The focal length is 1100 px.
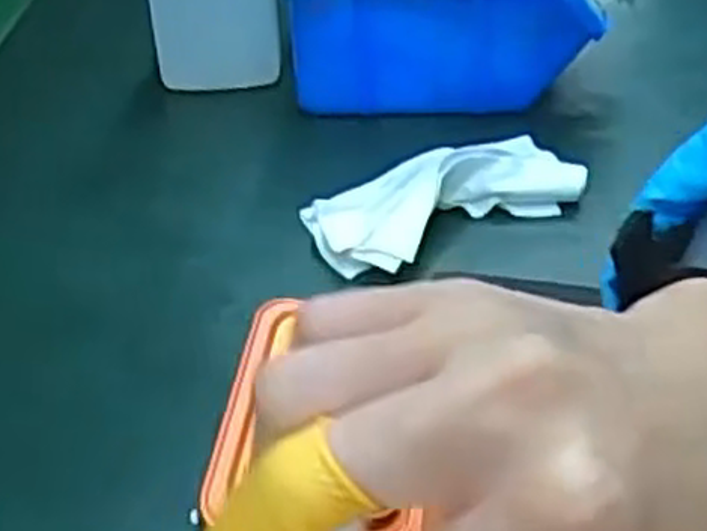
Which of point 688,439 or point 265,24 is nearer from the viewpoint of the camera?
point 688,439

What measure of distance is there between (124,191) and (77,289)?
57mm

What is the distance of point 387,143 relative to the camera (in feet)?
1.459

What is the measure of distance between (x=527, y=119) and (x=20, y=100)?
21.7cm

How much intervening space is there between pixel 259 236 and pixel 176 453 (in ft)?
0.324

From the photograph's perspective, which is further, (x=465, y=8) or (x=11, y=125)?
(x=11, y=125)

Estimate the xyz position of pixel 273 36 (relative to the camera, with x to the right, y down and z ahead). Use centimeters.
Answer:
(-3.4, -9.6, 46.3)

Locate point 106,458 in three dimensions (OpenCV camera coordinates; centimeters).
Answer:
(-7.2, 5.6, 33.7)

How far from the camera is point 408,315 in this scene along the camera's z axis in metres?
0.224

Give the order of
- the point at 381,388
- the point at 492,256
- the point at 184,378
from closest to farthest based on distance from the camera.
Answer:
the point at 381,388 < the point at 184,378 < the point at 492,256

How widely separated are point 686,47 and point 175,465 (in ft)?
1.075

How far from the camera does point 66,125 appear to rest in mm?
477

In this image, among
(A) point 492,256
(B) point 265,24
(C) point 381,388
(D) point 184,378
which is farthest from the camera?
(B) point 265,24

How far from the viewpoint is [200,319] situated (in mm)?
382

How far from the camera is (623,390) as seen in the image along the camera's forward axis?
0.687 feet

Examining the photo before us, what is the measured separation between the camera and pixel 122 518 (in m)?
0.321

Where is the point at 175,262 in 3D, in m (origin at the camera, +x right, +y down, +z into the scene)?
(-0.063, -0.001, 0.402)

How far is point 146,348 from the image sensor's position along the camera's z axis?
1.216ft

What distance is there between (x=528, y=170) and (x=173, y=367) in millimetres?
149

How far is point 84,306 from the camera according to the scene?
386 millimetres

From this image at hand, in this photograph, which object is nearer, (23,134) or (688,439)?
(688,439)

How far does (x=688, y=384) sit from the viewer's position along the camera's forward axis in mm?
224
